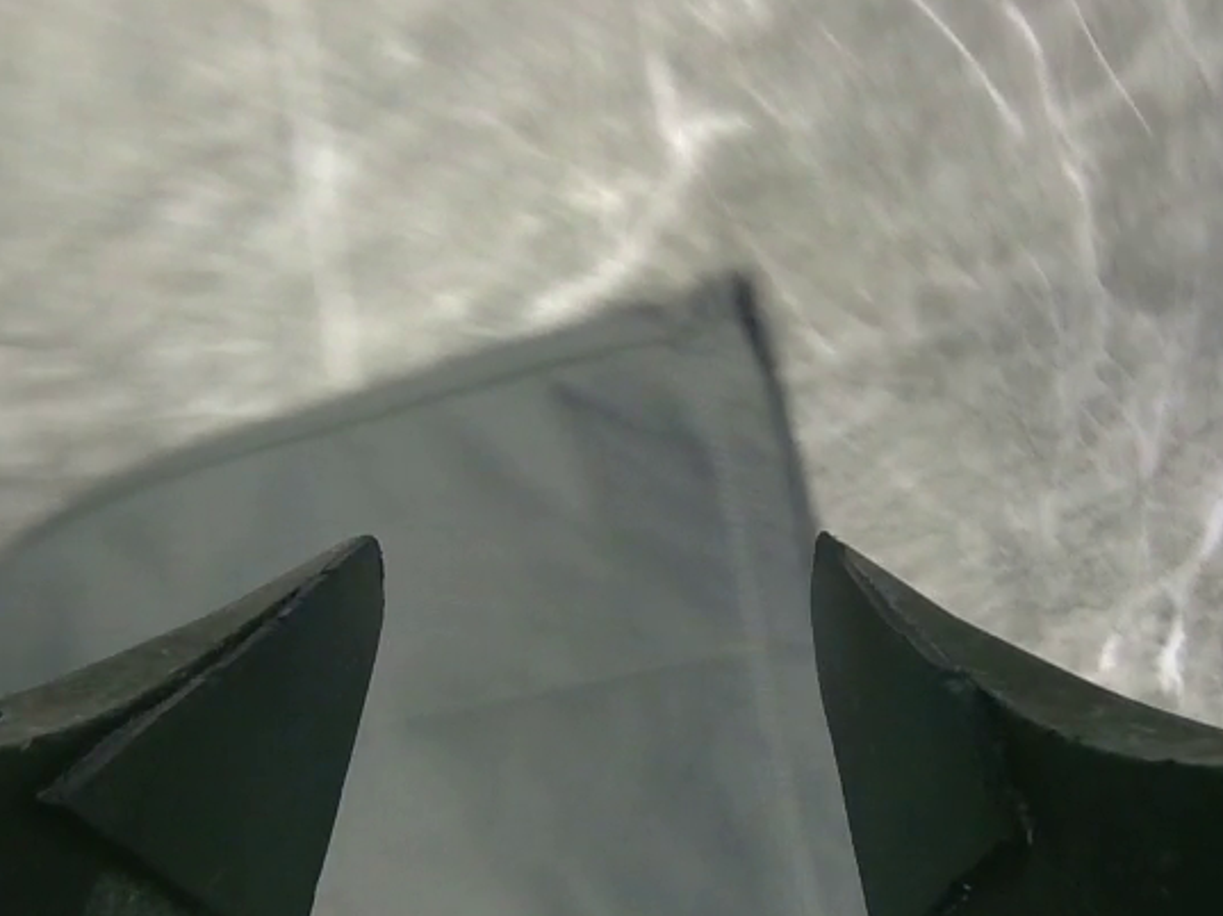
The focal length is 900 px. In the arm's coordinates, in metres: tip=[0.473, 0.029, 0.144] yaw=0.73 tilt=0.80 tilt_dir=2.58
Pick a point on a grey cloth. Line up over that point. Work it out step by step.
Grey cloth: pixel (593, 807)
Going straight down, the gripper lands at: (727, 465)
Gap right in the image ~ -0.044 m
Gap up in the image ~ -0.117 m
Image right, in the arm's axes = (cos(yaw), sin(yaw)) = (cos(0.73), sin(0.73)) = (0.745, 0.667)
Image up, in the arm's axes = (-sin(yaw), cos(yaw)) = (-0.667, 0.745)
Move = gap right * image right + gap up * image up = -0.044 * (0.745, 0.667) + (-0.117) * (-0.667, 0.745) = (0.045, -0.117) m
Goal = tip + move = (0.473, 0.029) + (0.045, -0.117) = (0.518, -0.088) m
Length of the move = sqrt(0.045**2 + (-0.117)**2) = 0.125 m
Lined up before the move (within 0.02 m)? 0.125 >= 0.02, so no
